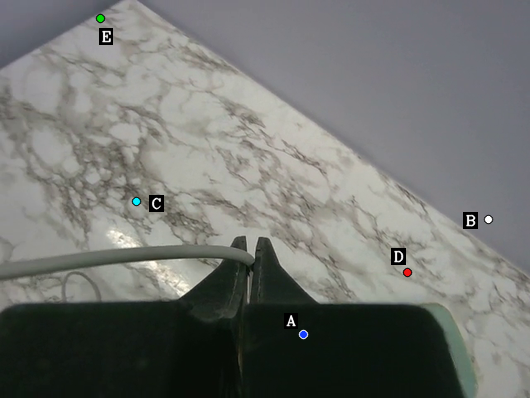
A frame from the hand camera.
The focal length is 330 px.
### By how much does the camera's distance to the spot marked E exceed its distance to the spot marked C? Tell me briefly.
Depth difference is 6.0 in.

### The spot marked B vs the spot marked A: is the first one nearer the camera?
No.

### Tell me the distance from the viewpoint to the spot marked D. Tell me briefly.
20.8 in, roughly.

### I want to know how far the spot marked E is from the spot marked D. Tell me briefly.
My estimate is 30.6 in.

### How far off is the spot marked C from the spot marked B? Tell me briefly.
About 22.6 in.

